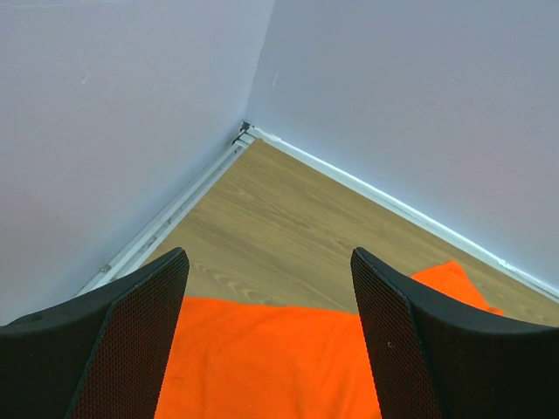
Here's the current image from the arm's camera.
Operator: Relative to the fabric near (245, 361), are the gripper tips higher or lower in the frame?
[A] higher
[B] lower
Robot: A
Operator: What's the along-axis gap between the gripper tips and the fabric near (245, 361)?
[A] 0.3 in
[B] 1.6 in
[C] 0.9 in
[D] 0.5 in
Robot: B
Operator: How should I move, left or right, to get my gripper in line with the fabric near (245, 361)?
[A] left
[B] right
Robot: A
